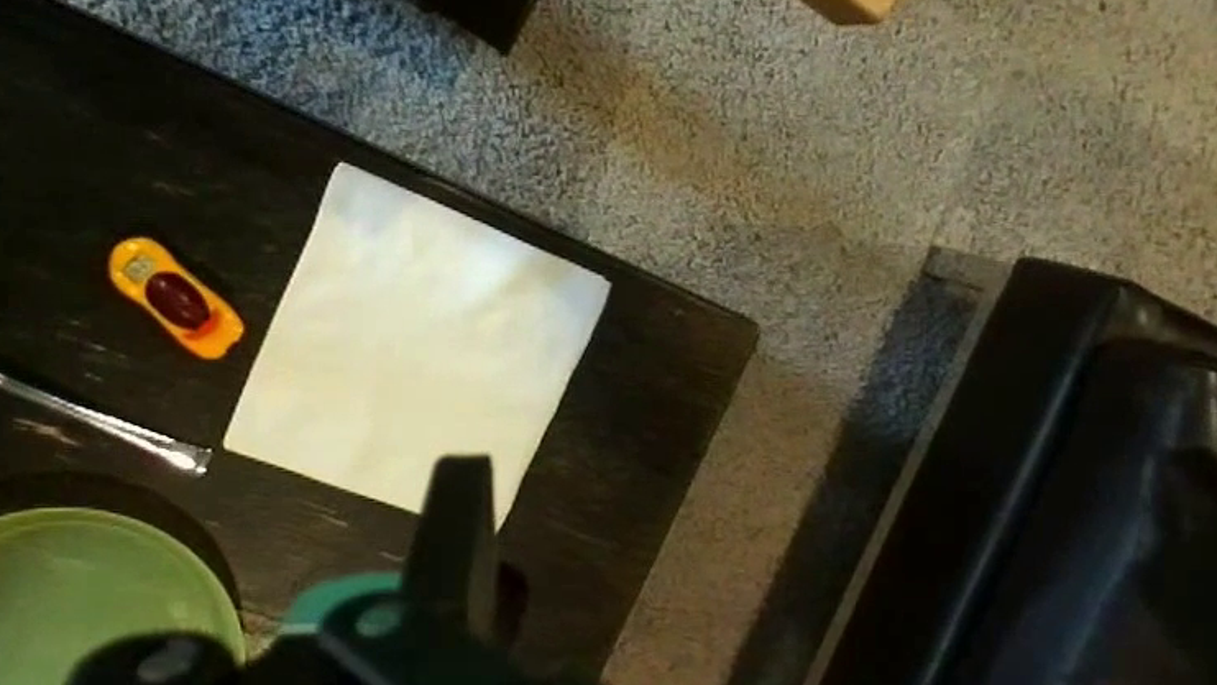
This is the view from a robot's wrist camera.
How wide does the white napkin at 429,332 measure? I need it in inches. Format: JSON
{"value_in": 6}
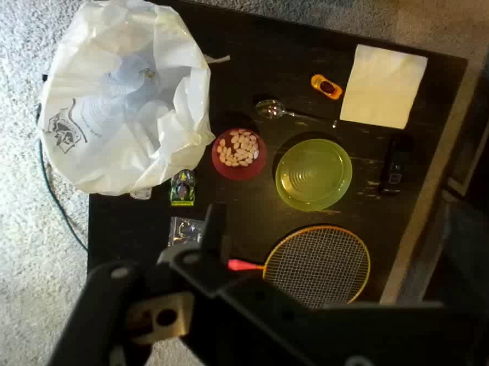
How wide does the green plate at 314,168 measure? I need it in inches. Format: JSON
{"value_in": 7}
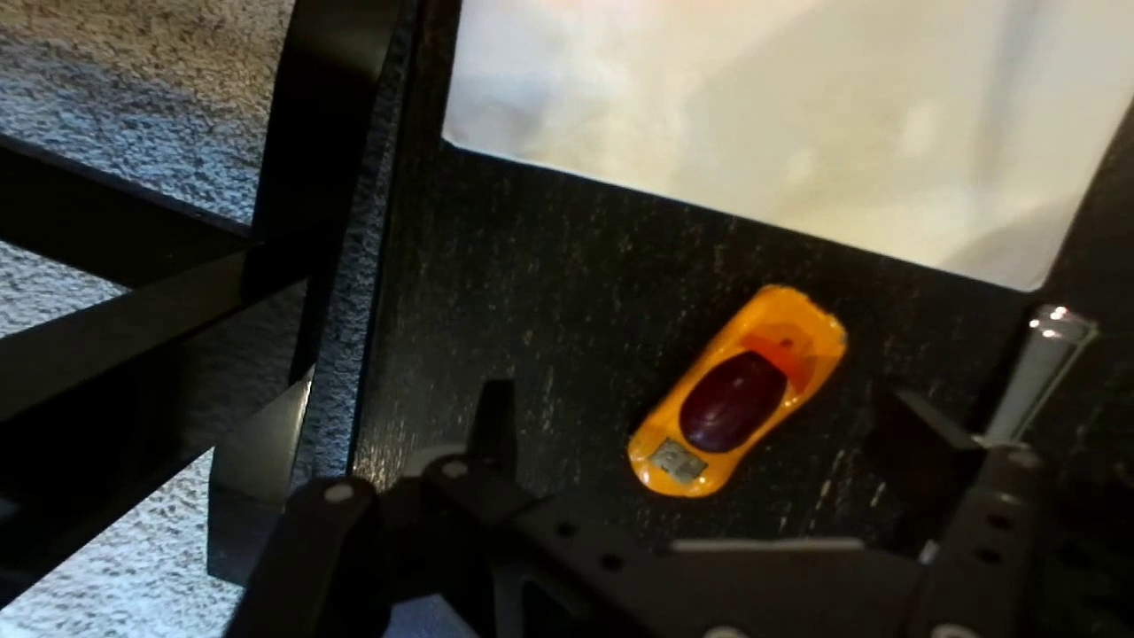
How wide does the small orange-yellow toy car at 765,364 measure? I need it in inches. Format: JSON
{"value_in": 1}
